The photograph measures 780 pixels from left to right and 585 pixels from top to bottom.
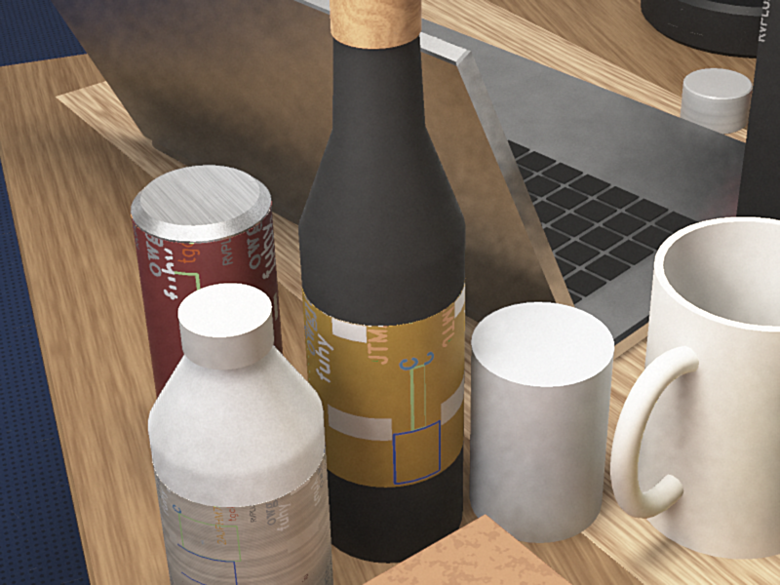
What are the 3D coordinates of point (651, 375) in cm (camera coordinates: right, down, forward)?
(9.3, 3.0, 53.0)

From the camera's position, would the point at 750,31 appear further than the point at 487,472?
Yes

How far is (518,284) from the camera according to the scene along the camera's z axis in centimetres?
64.5

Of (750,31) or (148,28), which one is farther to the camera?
(750,31)

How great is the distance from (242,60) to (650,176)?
257mm

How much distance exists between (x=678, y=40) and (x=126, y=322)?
0.44m

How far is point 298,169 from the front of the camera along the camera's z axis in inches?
28.52

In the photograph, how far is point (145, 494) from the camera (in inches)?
24.48

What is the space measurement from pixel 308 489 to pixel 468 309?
23.3 centimetres

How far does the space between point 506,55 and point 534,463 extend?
426mm

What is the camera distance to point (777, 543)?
58.1 cm

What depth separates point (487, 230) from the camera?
0.62 meters

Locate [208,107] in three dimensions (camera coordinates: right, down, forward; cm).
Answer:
(-9.1, -9.3, 74.6)

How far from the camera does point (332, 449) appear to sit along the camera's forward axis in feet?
1.85

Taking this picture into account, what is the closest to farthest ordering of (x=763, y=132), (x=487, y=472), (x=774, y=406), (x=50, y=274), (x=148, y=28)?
(x=774, y=406)
(x=487, y=472)
(x=763, y=132)
(x=148, y=28)
(x=50, y=274)

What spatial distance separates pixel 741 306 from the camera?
1.983 ft

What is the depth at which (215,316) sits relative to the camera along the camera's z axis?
476 mm
